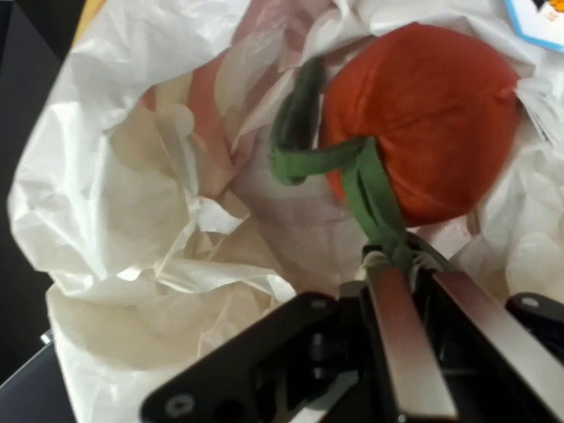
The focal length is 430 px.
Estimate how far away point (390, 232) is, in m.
0.148
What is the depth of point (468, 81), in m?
0.153
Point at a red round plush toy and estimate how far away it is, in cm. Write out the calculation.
Location: (422, 93)
Edge pixels: (383, 165), (488, 46)
Size in pixels = sqrt((488 - 383)**2 + (165 - 46)**2) = 159 px
Actual size ~ 5.9 cm
Distance = focal length * actual size / size in pixels = 430 * 5.9 / 159 = 16.0 cm
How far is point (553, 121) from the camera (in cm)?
15.2
